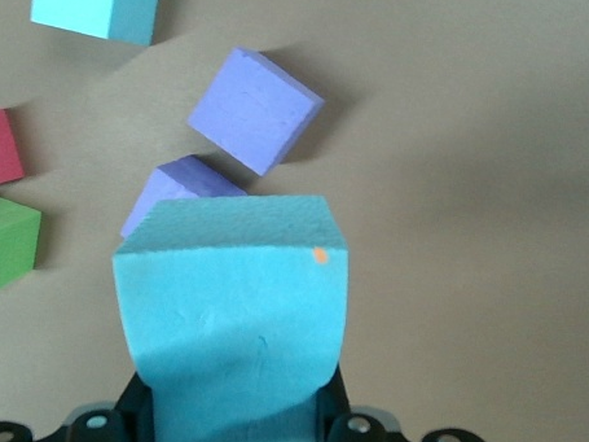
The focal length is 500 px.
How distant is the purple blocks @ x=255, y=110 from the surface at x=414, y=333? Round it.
The distance is about 21 cm.
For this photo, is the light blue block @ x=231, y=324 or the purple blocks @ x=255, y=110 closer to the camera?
I'd say the light blue block.
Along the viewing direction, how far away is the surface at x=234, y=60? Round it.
The camera is 31 cm from the surface at x=234, y=60.
